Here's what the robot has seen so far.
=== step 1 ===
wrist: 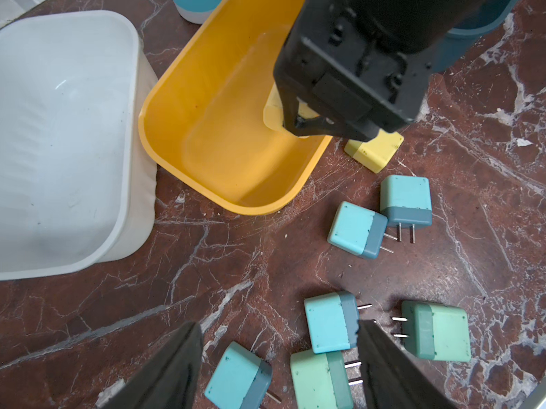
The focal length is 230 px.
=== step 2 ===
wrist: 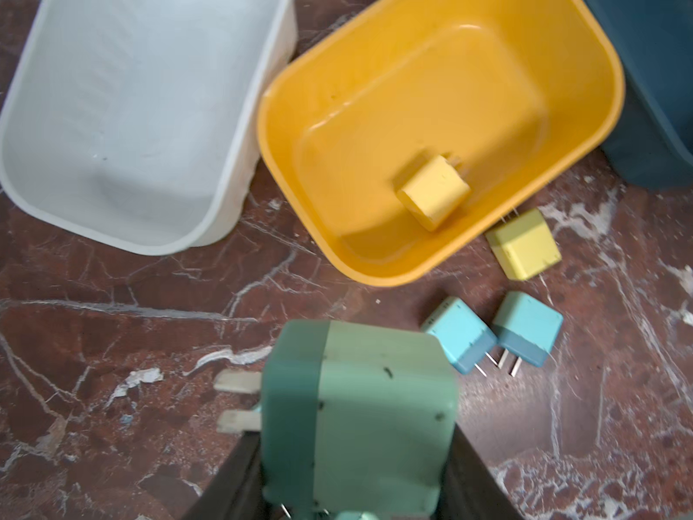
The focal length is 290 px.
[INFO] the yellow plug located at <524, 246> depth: 23.5 cm
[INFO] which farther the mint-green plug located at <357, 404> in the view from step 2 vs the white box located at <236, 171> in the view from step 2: The white box
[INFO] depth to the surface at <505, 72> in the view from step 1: 27.0 cm
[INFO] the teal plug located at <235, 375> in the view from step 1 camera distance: 19.4 cm
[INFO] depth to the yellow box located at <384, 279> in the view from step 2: 19.5 cm
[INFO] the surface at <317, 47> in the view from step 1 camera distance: 9.1 cm
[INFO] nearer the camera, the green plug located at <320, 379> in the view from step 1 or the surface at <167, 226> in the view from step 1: The green plug located at <320, 379> in the view from step 1
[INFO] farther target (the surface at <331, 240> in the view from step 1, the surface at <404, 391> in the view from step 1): The surface at <331, 240> in the view from step 1
